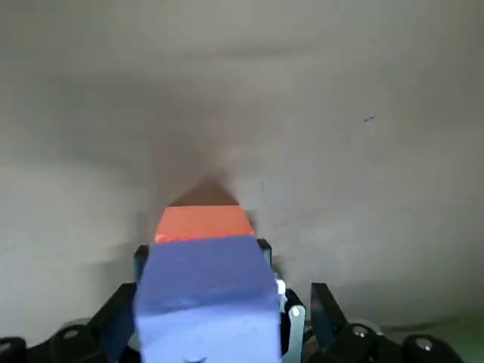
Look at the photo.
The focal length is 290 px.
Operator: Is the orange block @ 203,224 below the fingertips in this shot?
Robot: No.
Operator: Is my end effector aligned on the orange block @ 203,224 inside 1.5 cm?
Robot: no
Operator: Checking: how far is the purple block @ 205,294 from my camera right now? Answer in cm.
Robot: The purple block @ 205,294 sits about 11.3 cm away.
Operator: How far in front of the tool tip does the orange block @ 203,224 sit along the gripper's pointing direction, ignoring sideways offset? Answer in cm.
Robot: The orange block @ 203,224: 3.4 cm.
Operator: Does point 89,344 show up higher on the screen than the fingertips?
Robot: No.
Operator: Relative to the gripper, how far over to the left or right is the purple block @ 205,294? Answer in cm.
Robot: About 0.6 cm to the left.
